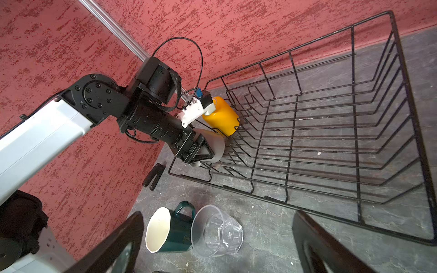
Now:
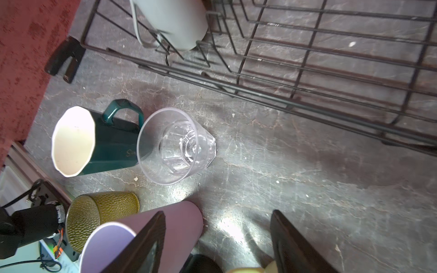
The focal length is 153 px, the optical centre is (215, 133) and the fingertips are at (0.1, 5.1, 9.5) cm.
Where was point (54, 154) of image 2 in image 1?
[146, 238]
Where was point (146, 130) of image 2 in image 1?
[196, 221]
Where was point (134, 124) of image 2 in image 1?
[188, 217]
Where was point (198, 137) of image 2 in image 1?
[230, 225]
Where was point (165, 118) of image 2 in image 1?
[207, 212]
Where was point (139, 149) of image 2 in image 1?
[192, 236]
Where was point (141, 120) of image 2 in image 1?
[193, 214]
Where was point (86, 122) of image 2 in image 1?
[165, 216]
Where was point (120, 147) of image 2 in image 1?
[180, 233]
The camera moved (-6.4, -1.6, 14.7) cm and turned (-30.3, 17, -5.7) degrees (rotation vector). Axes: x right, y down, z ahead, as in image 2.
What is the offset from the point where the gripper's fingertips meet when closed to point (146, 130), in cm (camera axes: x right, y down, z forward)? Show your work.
In image 1: (196, 221)
Lens distortion: small
With the camera's turn undone = (196, 221) rotated by (30.3, -17, 5.7) degrees = (147, 130)
Disparity in x = 147 − 146 = 1 px, too small to triangulate
Estimated depth ≈ 19.5 cm
Right of the camera = (x − centre x) × depth ÷ focal length = (146 − 215) × 19.5 ÷ 153 = -8.8 cm
Down from the camera = (y − centre y) × depth ÷ focal length = (130 − 133) × 19.5 ÷ 153 = -0.4 cm
From the fingertips = (right, down, depth) − fingertips = (-8.8, -0.4, 19.5) − (0.1, 5.1, 9.5) = (-8.9, -5.5, 10.0) cm
Is that point where the fingertips would close? no
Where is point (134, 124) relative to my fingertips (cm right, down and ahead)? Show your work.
In image 1: (188, 217)
Lens distortion: small
With the camera's turn undone = (188, 217) rotated by (30.3, -17, 5.7) degrees = (139, 127)
Disparity in x = 139 − 134 = 5 px, too small to triangulate
Estimated depth ≈ 25.6 cm
Right of the camera = (x − centre x) × depth ÷ focal length = (134 − 215) × 25.6 ÷ 153 = -13.6 cm
Down from the camera = (y − centre y) × depth ÷ focal length = (124 − 133) × 25.6 ÷ 153 = -1.5 cm
From the fingertips = (right, down, depth) − fingertips = (-13.6, -1.5, 25.6) − (0.1, 5.1, 9.5) = (-13.7, -6.6, 16.1) cm
Is that point where the fingertips would close? no
